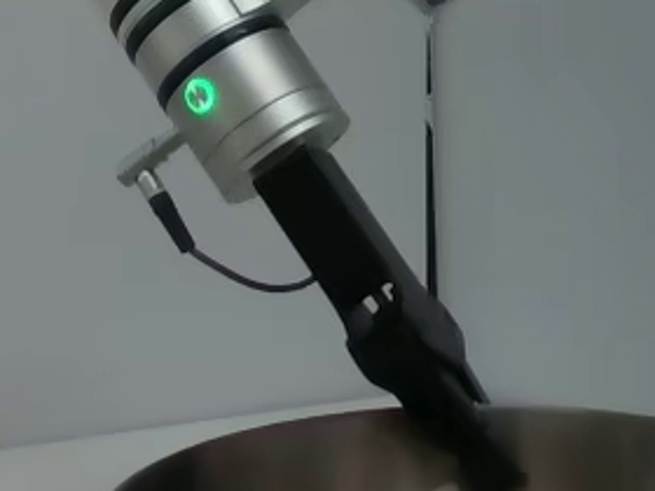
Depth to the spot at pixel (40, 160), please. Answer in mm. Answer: About 905 mm.
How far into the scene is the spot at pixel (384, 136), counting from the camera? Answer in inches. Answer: It's roughly 40.6 in from the lens.
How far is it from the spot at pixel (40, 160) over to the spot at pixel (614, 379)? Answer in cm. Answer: roughly 38.9 cm
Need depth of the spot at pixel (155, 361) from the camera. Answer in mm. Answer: Its depth is about 963 mm.
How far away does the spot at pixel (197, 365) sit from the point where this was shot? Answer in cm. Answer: It's roughly 97.8 cm from the lens.
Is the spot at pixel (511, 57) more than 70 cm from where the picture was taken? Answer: yes
